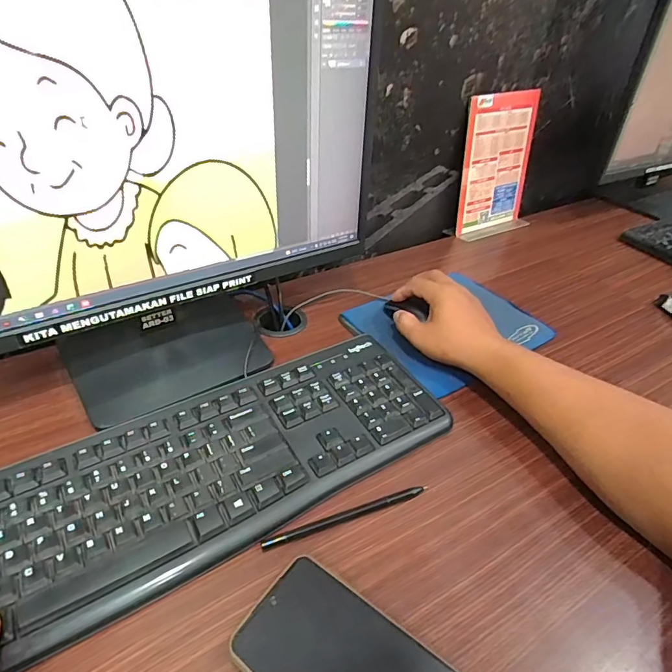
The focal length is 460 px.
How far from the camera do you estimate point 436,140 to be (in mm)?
678

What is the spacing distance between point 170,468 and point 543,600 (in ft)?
0.97

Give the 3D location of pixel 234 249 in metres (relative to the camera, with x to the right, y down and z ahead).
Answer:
(-0.104, -0.088, 0.466)

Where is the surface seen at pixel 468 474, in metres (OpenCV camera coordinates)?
(0.116, 0.121, 0.399)

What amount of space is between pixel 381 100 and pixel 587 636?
1.936ft

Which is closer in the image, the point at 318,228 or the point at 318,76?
the point at 318,76

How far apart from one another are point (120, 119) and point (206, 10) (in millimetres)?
105

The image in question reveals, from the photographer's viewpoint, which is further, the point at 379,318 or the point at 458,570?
the point at 379,318

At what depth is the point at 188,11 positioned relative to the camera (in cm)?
34.2

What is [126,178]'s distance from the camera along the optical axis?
377 millimetres

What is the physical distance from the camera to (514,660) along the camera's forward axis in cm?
29.0

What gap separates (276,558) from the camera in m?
0.33

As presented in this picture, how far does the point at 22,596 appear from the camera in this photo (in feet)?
0.96

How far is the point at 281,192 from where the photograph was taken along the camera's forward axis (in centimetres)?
46.4

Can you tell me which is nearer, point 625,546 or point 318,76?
point 625,546

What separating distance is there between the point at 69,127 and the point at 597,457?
1.562 feet

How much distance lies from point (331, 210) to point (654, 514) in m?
0.40

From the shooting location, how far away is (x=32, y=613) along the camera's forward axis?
28.6 centimetres

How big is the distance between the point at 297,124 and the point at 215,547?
0.37 m

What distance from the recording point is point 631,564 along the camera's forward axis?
342 mm

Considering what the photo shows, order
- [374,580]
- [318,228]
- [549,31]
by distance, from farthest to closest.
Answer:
1. [549,31]
2. [318,228]
3. [374,580]

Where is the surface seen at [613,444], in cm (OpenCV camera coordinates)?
(21.4, 8.4, 35.2)

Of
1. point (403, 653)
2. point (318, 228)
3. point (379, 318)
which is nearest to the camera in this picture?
point (403, 653)
